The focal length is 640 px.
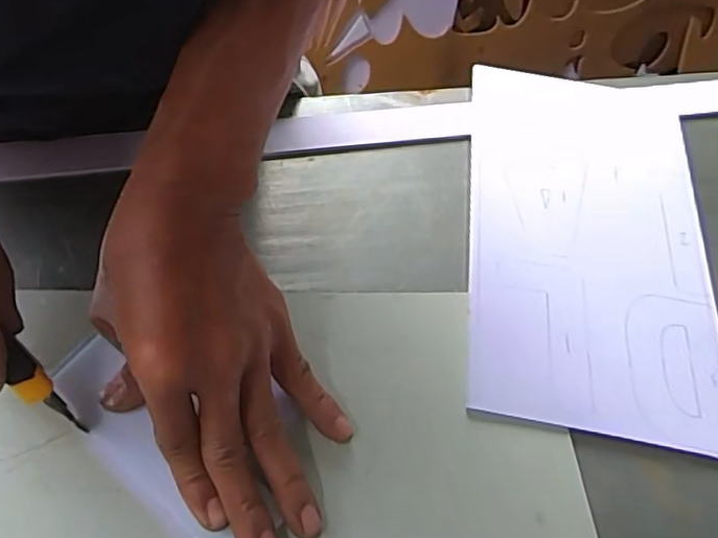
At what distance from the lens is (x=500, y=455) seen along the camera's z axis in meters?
0.351

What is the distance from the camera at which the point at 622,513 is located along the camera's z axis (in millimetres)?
354

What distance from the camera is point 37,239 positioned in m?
0.347

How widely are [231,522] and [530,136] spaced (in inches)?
11.85

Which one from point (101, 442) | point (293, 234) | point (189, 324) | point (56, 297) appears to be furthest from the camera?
point (293, 234)

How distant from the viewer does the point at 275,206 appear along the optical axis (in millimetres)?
394

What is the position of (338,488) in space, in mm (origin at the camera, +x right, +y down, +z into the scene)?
(-13, 106, 327)

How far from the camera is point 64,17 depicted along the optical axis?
0.236m

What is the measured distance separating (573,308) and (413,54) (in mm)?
897

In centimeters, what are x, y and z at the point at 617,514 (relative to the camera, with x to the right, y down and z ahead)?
(12.1, 11.7, 35.3)

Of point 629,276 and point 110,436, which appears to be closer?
point 110,436

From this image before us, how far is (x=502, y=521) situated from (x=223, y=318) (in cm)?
17.1

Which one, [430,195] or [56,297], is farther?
[430,195]

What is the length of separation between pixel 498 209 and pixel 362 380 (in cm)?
14.2

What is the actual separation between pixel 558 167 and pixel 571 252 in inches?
2.33

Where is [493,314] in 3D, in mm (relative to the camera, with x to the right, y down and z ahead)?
(71, 24, 381)

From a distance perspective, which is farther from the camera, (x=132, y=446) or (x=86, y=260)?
(x=86, y=260)

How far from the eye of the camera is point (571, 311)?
39.2cm

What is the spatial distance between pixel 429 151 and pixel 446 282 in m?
0.099

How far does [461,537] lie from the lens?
331mm

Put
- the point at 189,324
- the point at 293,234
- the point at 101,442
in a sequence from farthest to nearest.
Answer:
the point at 293,234 > the point at 101,442 > the point at 189,324

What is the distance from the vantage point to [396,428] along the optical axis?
1.132 ft

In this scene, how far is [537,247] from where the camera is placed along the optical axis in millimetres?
410
